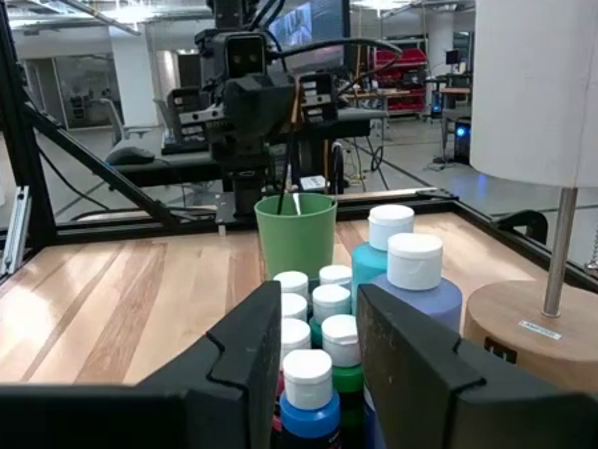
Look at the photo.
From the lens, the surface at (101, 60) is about 431.4 cm away.
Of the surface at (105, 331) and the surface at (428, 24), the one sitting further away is the surface at (428, 24).
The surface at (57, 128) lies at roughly 69.1 cm from the camera.
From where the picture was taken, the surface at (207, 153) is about 110.7 cm away.
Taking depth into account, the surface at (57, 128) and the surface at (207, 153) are 44.6 cm apart.
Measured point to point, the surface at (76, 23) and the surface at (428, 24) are 383.8 cm apart.
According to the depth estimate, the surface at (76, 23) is 423.1 cm from the camera.
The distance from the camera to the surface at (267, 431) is 8.2 cm.
